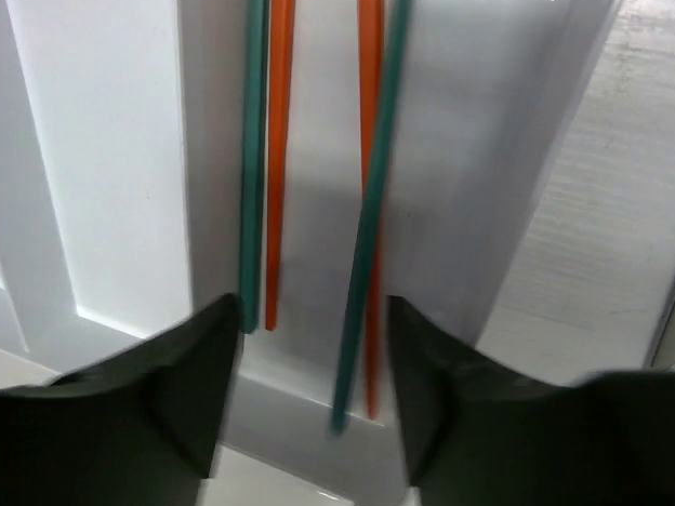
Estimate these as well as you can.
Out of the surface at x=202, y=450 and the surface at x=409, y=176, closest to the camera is the surface at x=202, y=450.
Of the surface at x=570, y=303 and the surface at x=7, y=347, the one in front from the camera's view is the surface at x=570, y=303.
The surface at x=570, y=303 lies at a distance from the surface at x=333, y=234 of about 9 centimetres.
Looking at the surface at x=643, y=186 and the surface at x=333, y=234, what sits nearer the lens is the surface at x=643, y=186.
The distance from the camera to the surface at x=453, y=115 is 13 centimetres.
